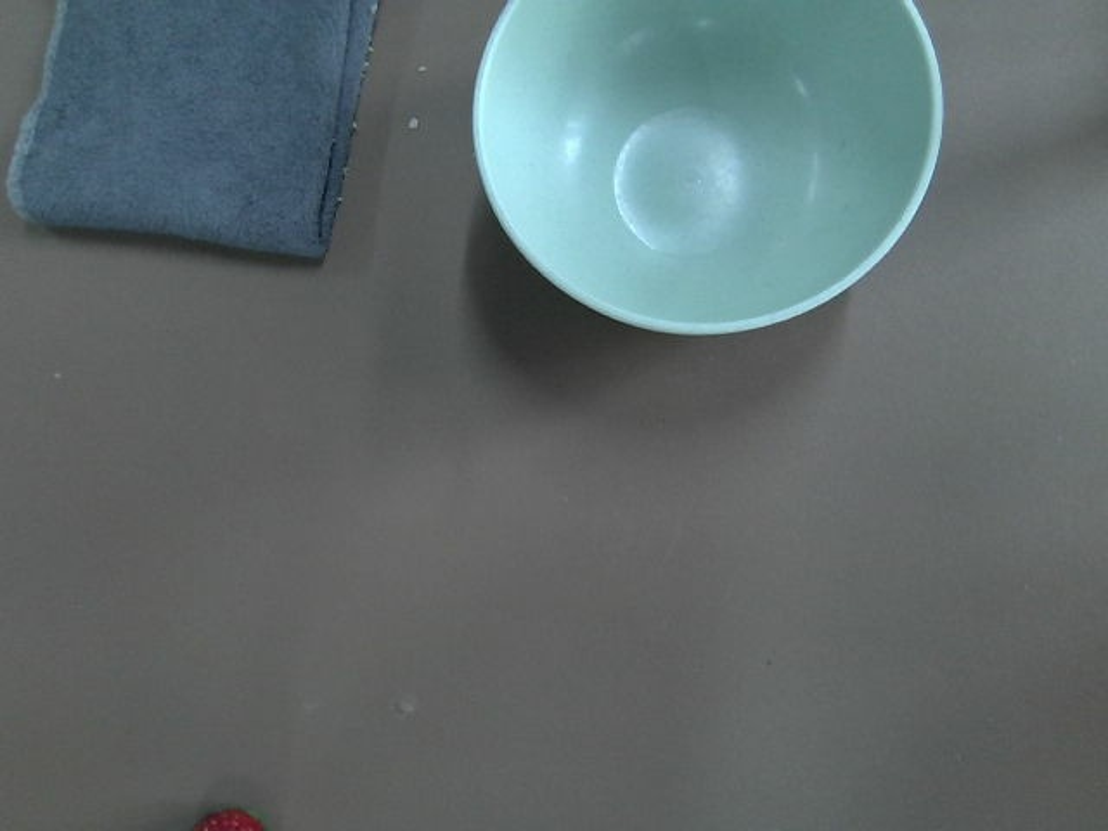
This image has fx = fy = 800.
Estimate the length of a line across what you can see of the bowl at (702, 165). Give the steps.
Physical span ≈ 12.9 cm
Opposite edges: (480, 167), (934, 167)
Span in pixels = 934 - 480 = 454 px
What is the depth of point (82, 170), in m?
0.298
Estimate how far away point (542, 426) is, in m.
0.285
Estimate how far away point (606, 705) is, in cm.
27.3
